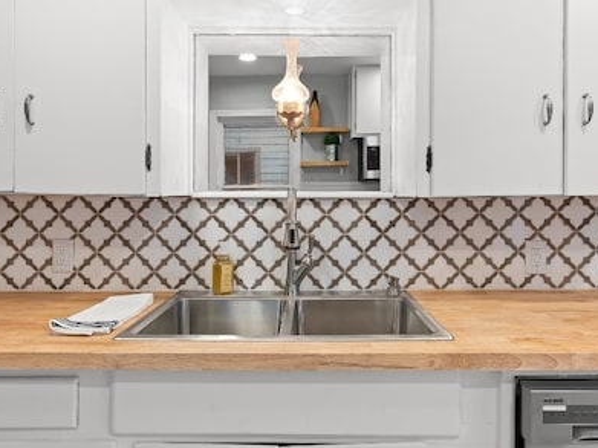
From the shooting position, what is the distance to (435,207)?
6.97ft

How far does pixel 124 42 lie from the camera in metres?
1.75

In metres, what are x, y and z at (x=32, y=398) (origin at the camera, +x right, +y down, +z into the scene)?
(-0.57, 0.38, 1.31)

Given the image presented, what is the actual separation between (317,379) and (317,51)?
3.77 ft

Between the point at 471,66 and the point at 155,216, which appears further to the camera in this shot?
the point at 155,216

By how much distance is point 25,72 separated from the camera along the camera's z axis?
1732mm

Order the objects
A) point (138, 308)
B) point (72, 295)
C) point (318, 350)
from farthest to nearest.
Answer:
1. point (72, 295)
2. point (138, 308)
3. point (318, 350)

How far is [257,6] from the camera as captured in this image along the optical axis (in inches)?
73.5

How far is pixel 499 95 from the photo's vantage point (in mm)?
1777

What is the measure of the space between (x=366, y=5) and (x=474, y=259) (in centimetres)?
91

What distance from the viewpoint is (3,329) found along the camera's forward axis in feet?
4.92

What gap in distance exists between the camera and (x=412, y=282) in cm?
212

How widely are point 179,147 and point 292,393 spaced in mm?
937

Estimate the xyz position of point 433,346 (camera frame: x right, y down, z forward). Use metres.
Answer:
(0.29, 0.27, 1.35)

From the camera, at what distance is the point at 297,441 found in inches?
52.4

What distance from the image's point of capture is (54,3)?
5.69ft

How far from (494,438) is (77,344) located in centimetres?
94

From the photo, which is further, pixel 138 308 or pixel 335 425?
pixel 138 308

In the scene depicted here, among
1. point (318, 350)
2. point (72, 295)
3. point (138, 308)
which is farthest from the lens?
point (72, 295)

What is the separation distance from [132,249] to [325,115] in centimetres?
79

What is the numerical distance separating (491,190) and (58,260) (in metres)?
1.42

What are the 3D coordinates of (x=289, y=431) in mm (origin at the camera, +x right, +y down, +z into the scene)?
(-20, 444, 1321)

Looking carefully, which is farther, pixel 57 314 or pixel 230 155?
pixel 230 155
